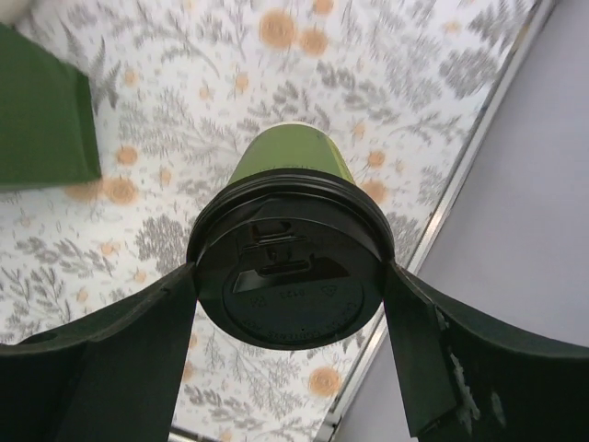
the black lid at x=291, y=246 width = 7.9 cm
